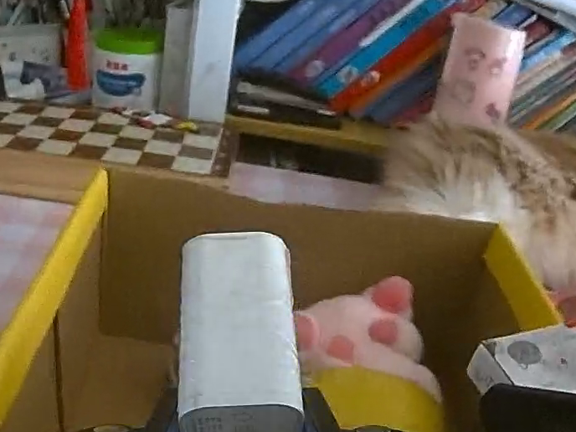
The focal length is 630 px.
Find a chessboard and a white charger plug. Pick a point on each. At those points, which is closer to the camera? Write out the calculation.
Chessboard: pixel (18, 147), depth ≈ 51.2 cm
White charger plug: pixel (242, 412), depth ≈ 11.4 cm
Compare the depths: 11.4 < 51.2
Closer to the camera: white charger plug
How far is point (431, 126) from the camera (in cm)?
55.6
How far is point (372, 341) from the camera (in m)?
0.313
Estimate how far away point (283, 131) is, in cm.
67.1
